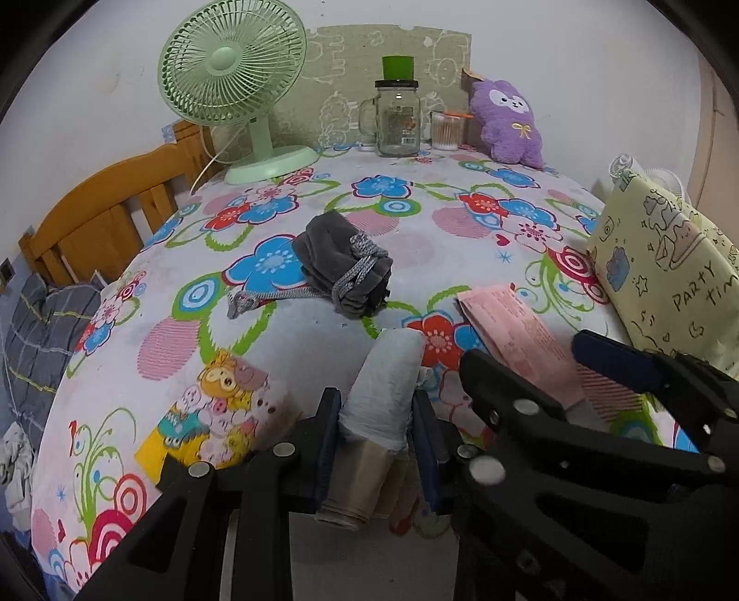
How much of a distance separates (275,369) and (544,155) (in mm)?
776

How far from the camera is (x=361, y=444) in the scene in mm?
95

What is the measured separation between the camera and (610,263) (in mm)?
159

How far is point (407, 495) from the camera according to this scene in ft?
0.328

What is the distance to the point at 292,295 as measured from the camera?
18.4 centimetres

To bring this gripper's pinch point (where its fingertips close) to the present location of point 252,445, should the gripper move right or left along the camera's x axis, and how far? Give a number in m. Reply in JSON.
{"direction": "left", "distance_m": 0.046}

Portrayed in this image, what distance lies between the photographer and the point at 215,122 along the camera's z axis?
0.281 meters

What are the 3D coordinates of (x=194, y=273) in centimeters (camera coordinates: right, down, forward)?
(-15.8, -4.4, 21.4)

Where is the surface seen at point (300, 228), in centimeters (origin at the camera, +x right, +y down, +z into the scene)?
(-6.8, -8.9, 25.2)

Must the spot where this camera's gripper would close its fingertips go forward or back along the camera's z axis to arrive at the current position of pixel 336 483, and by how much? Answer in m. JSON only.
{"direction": "back", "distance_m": 0.041}

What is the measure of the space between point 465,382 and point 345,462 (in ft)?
0.181

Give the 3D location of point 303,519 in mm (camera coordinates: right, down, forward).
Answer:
(-28, 80, 93)

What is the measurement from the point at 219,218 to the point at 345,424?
306mm

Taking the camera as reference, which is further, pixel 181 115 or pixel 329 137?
pixel 329 137

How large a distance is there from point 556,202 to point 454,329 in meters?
0.299

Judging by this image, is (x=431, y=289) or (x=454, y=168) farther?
(x=454, y=168)

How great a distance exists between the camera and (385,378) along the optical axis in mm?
116

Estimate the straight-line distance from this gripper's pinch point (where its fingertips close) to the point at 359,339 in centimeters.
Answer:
3.8

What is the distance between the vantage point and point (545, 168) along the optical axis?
0.435 meters

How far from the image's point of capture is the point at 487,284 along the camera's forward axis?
186 millimetres

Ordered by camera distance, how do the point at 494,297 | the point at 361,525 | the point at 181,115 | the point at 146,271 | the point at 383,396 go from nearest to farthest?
the point at 361,525 < the point at 383,396 < the point at 494,297 < the point at 146,271 < the point at 181,115

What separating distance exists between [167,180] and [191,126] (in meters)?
0.144

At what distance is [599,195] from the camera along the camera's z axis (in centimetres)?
60.5

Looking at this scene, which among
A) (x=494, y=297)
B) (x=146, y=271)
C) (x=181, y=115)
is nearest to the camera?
(x=494, y=297)

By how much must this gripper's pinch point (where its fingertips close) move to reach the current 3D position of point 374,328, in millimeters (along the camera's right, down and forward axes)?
(1, -32, 32)

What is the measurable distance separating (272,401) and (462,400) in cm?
8.6
